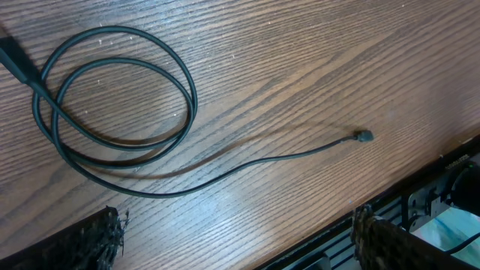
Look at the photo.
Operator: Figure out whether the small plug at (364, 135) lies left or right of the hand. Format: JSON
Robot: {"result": "right"}
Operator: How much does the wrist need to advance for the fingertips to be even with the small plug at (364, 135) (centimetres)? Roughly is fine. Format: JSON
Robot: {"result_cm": 18}
